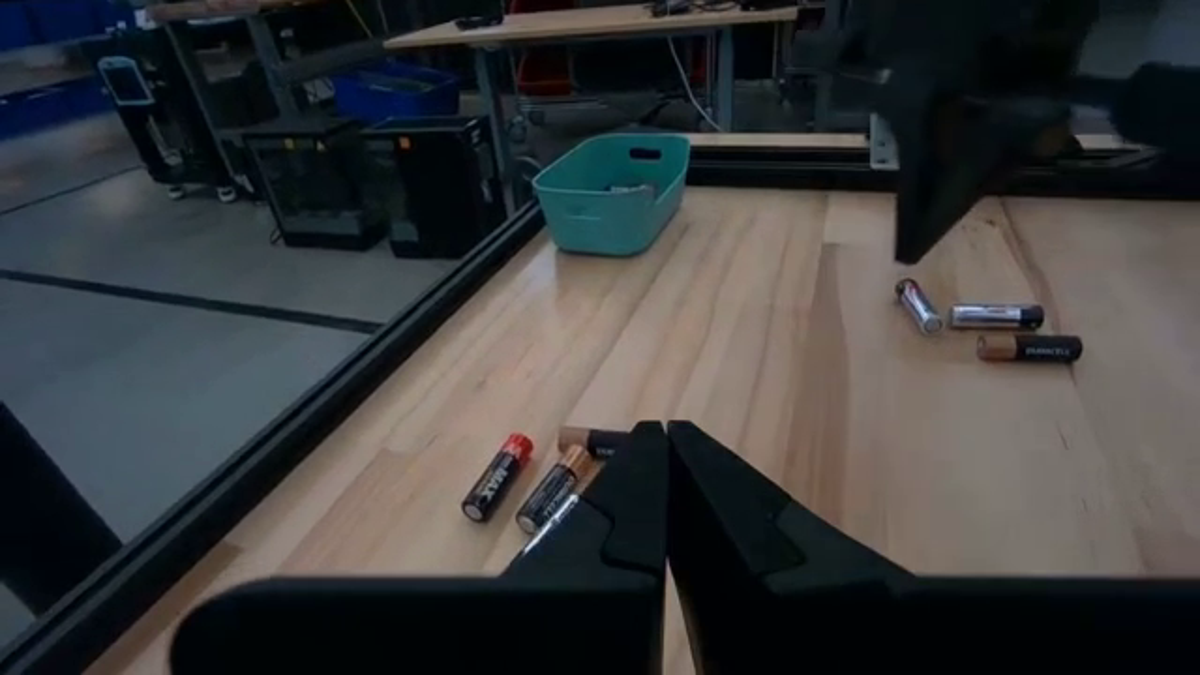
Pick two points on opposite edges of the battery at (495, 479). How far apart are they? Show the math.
Actual span ~ 4.8 cm
Opposite edges: (470, 518), (524, 438)
Span in pixels = sqrt((524 - 470)**2 + (518 - 438)**2) = 97 px
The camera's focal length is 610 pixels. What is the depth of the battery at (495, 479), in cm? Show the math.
Distance from the camera = focal length * actual span / span in pixels = 610 * 4.8 / 97 = 30.2 cm
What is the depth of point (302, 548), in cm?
28.1
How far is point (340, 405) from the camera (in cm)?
35.9
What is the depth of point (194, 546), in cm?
27.7
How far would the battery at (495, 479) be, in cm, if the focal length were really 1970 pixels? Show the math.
Distance from the camera = focal length * actual span / span in pixels = 1970 * 4.8 / 97 = 97.5 cm
